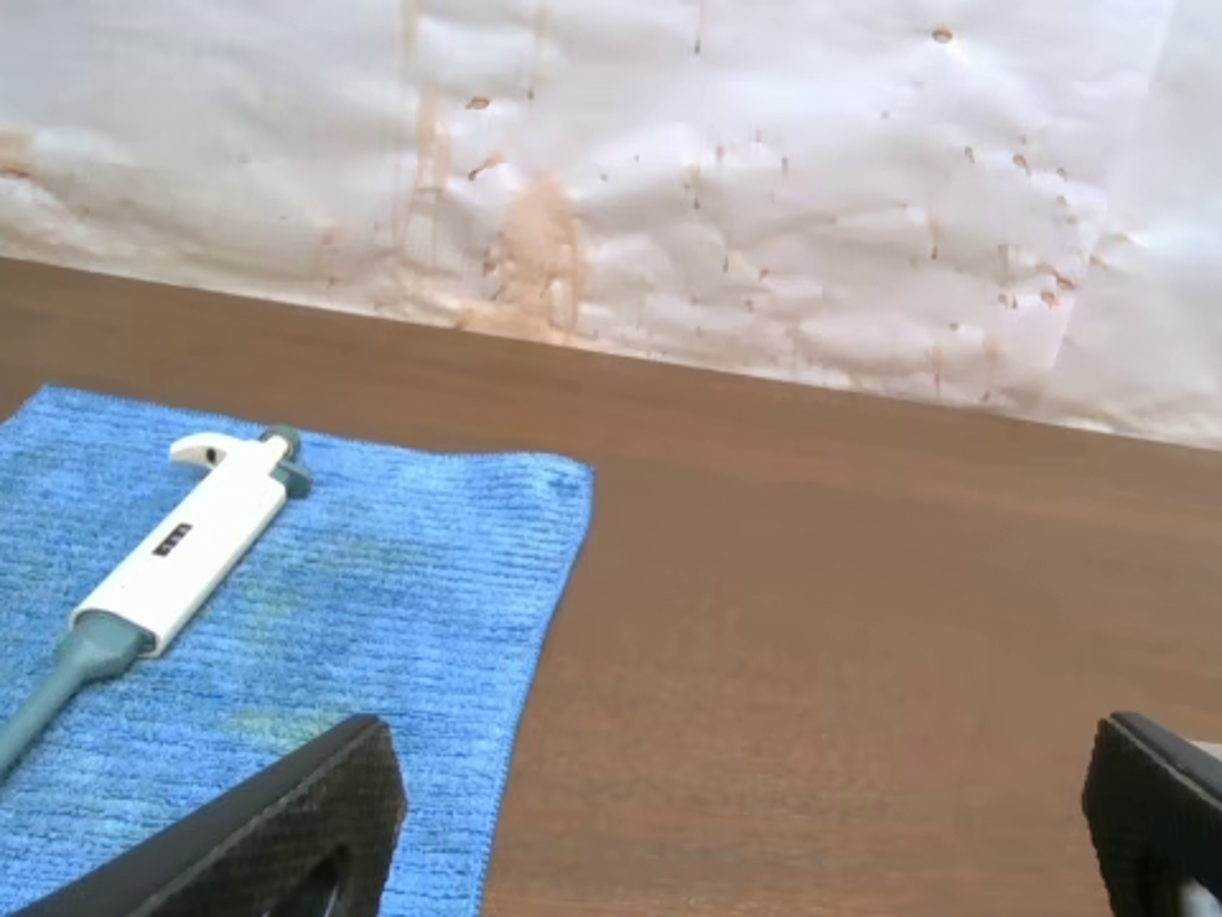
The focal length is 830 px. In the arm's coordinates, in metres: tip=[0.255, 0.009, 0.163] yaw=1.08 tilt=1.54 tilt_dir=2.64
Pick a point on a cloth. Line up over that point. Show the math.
Cloth: at (413, 612)
Going straight down, the gripper lands: below the image
Error right in the image ~ -0.114 m
Error up in the image ~ 0.194 m
Image right, in the arm's axes = (cos(yaw), sin(yaw)) = (cos(1.08), sin(1.08)) = (0.471, 0.882)
Image up, in the arm's axes = (-sin(yaw), cos(yaw)) = (-0.882, 0.471)
Move = error right * image right + error up * image up = -0.114 * (0.471, 0.882) + 0.194 * (-0.882, 0.471) = (-0.225, -0.009) m
Target = tip + move = (0.255, 0.009) + (-0.225, -0.009) = (0.030, 0.000) m
Length of the move = sqrt((-0.225)**2 + (-0.009)**2) = 0.225 m
Lined up before the move (within 0.02 m)? 0.225 >= 0.02, so no
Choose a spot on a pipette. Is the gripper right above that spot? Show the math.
Pipette: at (169, 566)
Going straight down, the gripper lands: below the image
Error right in the image ~ -0.201 m
Error up in the image ~ 0.175 m
Image right, in the arm's axes = (cos(yaw), sin(yaw)) = (cos(1.08), sin(1.08)) = (0.471, 0.882)
Image up, in the arm's axes = (-sin(yaw), cos(yaw)) = (-0.882, 0.471)
Move = error right * image right + error up * image up = -0.201 * (0.471, 0.882) + 0.175 * (-0.882, 0.471) = (-0.249, -0.095) m
Target = tip + move = (0.255, 0.009) + (-0.249, -0.095) = (0.006, -0.086) m
Length of the move = sqrt((-0.249)**2 + (-0.095)**2) = 0.267 m
Lined up (within 0.02 m)? 0.267 >= 0.02, so no
